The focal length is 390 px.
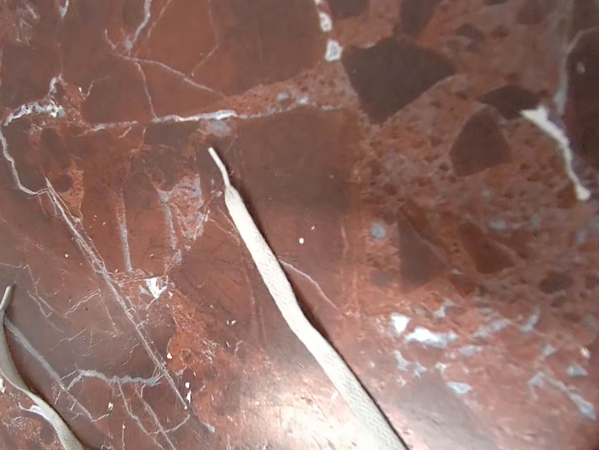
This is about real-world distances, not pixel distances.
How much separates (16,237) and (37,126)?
69mm

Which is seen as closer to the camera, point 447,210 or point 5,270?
point 447,210

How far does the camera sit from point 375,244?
14.6cm

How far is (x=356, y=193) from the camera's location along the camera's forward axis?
146 millimetres

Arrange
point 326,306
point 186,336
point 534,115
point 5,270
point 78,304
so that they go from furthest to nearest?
point 5,270 > point 78,304 > point 186,336 > point 326,306 > point 534,115

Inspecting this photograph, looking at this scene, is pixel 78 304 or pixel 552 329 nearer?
pixel 552 329

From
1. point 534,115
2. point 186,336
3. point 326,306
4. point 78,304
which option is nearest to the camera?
point 534,115

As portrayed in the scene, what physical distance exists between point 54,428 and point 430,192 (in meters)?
0.254

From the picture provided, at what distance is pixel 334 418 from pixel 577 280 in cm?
8.7

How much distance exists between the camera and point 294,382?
0.529ft

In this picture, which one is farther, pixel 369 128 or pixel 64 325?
pixel 64 325

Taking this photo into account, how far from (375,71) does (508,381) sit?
0.099 m

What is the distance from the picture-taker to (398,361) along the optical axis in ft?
0.484

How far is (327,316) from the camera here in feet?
0.505

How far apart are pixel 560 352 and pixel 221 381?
11.9 cm

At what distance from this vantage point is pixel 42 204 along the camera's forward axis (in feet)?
0.669

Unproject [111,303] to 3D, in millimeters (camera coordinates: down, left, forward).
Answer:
(39, 100, 193)

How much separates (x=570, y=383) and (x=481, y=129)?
2.87 inches

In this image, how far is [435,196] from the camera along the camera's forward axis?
139 millimetres

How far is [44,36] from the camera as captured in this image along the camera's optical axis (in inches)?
7.47

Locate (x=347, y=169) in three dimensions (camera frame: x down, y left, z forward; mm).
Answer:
(-18, -15, 147)

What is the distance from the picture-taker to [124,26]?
172 mm

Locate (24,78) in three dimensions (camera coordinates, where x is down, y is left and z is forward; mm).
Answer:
(-78, 154, 199)
